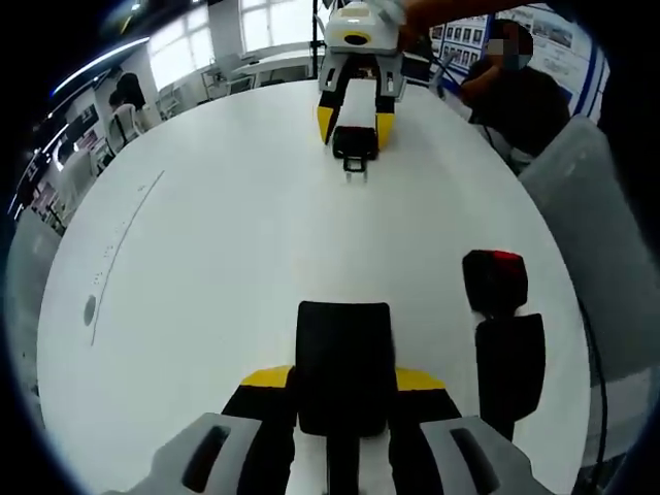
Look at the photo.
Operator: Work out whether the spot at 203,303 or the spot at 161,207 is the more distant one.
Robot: the spot at 161,207
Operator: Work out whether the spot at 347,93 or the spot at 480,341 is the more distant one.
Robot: the spot at 347,93
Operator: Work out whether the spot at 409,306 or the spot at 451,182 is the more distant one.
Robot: the spot at 451,182
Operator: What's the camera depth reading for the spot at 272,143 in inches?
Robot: 10.0 in
